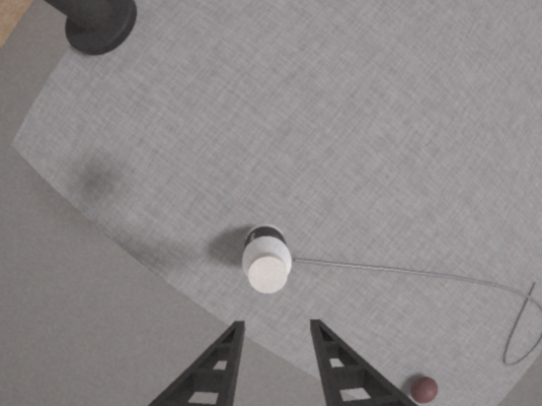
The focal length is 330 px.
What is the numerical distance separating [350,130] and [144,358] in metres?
1.285

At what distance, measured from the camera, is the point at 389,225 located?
35.6cm

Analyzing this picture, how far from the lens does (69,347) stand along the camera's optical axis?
118.8 cm

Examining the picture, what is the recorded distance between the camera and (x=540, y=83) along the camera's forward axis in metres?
0.343

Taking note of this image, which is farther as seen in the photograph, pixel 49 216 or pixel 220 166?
pixel 49 216

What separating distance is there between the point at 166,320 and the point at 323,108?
111.8 centimetres

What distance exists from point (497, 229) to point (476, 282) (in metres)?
0.076

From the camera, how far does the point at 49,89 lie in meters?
0.321

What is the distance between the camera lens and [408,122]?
34.3cm

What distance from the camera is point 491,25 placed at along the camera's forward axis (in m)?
0.331

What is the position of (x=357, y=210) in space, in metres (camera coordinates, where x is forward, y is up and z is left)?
(0.353, -0.008, -0.095)

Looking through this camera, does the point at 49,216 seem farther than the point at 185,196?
Yes

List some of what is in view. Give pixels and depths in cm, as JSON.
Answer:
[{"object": "ball", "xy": [424, 389], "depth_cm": 35.1}, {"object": "bottle", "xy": [266, 258], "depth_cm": 24.5}]

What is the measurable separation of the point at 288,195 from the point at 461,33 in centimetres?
30.7

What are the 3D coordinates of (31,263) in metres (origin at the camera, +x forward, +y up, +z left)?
(1.138, -0.258, 1.033)

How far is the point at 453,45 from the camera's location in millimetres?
334

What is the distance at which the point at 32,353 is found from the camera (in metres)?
1.188
